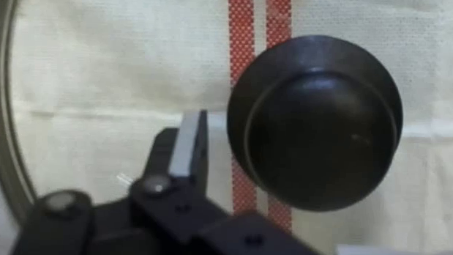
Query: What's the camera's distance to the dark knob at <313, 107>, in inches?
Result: The camera is 6.1 in from the dark knob at <313, 107>.
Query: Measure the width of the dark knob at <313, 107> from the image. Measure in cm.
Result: Best guess: 5.3 cm.
